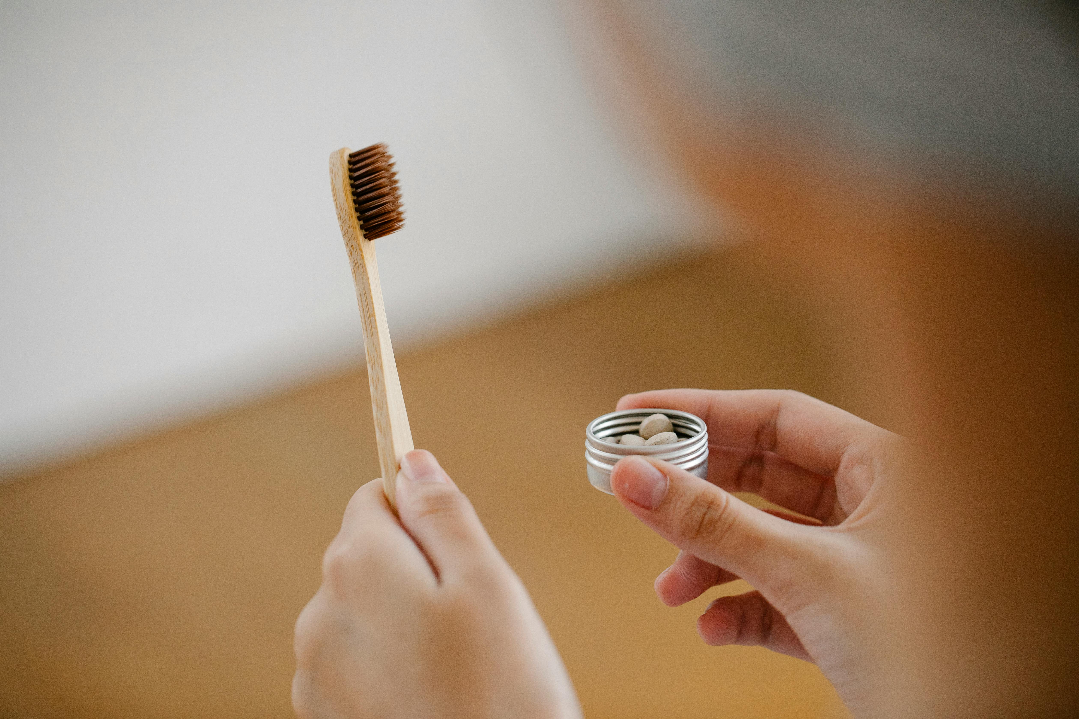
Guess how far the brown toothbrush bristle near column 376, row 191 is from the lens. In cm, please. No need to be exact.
23
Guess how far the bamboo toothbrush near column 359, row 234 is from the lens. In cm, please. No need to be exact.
23
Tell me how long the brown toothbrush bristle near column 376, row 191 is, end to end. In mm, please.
27
